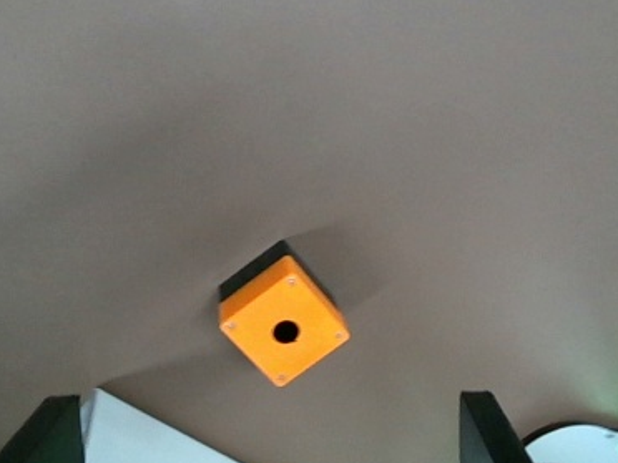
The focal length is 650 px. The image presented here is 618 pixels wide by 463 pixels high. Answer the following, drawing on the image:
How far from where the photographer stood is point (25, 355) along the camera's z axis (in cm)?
55.7

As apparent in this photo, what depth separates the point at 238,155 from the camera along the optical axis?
513 millimetres

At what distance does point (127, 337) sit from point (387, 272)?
234mm

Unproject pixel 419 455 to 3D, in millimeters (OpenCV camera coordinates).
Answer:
(112, 225, 670)

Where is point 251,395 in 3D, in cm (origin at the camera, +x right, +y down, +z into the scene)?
(-5.3, 15.0, 60.9)

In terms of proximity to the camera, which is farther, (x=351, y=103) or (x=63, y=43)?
(x=351, y=103)

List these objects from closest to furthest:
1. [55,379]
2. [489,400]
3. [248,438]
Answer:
[489,400] → [55,379] → [248,438]

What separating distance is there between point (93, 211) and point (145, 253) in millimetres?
54

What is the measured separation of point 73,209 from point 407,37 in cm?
29.7

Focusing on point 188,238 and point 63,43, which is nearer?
point 63,43

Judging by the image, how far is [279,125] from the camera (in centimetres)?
50.7

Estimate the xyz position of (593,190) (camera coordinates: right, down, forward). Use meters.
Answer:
(0.257, -0.038, 0.575)

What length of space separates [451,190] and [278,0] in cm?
21.7

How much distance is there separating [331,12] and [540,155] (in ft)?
0.733

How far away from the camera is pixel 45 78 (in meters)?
0.467

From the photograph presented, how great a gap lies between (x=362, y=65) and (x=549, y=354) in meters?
0.350

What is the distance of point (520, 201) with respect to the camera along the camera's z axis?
56.9 cm

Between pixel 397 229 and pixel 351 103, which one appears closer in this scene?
pixel 351 103

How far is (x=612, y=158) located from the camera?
565 mm

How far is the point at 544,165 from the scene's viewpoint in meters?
0.557

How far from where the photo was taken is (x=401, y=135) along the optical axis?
52.6cm

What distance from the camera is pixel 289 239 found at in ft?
1.805

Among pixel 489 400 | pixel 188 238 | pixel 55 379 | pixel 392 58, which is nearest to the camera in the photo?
pixel 489 400
